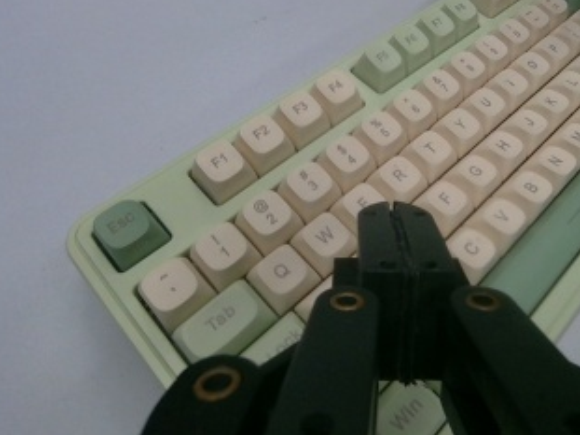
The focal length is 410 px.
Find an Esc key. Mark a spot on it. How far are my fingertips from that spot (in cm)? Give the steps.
Where the fingertips would meet: at (383, 240), depth: about 11.4 cm
Esc key: at (127, 234), depth: about 12.8 cm
Ahead = object depth - fingertip depth = 12.8 - 11.4 = 1.4 cm
Right of the fingertips: about -8.0 cm
Down from the fingertips: about -0.1 cm
Straight-line distance = sqrt(ahead^2 + right^2 + down^2) = sqrt(1.4^2 + (-8.0)^2 + (-0.1)^2) = 8.1 cm
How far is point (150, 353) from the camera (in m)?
0.121
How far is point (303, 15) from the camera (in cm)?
25.5
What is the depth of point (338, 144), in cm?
15.4
